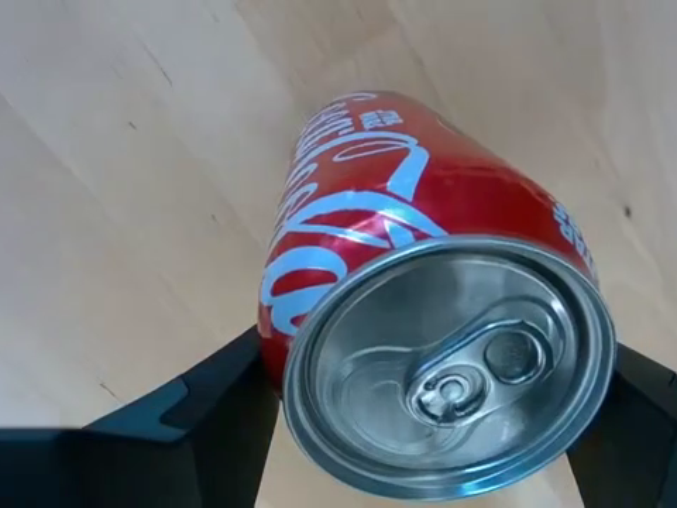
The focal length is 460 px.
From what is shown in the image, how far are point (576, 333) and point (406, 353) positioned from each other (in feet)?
0.089

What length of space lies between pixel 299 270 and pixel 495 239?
0.098 ft

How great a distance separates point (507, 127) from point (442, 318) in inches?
4.83

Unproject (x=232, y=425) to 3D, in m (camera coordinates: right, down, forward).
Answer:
(-0.017, 0.027, 0.073)

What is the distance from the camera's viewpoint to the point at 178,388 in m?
0.071

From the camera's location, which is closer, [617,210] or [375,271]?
[375,271]

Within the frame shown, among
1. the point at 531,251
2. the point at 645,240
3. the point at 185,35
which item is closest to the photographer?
the point at 531,251

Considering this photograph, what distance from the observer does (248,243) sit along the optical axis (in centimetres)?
19.1

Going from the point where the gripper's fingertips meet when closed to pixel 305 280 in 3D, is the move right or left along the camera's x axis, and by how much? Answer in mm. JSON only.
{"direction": "left", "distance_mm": 20}

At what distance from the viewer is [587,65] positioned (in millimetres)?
160

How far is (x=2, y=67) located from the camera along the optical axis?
0.554 ft

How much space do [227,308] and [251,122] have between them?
8.1 cm

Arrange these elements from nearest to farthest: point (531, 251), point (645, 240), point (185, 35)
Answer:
point (531, 251) < point (185, 35) < point (645, 240)

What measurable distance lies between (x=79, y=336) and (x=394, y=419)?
0.185m

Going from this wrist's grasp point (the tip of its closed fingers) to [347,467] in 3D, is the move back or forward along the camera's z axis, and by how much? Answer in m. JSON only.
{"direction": "back", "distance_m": 0.029}

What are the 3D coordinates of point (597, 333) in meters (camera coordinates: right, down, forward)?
(0.041, 0.013, 0.070)

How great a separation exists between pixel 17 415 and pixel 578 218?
278 mm

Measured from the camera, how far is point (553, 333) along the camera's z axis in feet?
0.235

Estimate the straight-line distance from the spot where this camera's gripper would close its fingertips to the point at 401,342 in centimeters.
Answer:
3.7

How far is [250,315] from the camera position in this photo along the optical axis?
20.4cm

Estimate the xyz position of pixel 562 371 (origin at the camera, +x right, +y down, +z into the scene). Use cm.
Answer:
(3.7, 2.0, 7.4)

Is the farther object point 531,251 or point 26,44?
point 26,44

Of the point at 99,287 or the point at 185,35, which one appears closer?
the point at 185,35

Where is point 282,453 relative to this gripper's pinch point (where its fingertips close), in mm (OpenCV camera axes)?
(-43, 82, 125)

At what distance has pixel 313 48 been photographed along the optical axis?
16.2 centimetres

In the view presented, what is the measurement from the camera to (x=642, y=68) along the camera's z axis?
159mm

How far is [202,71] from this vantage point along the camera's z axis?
16.7cm
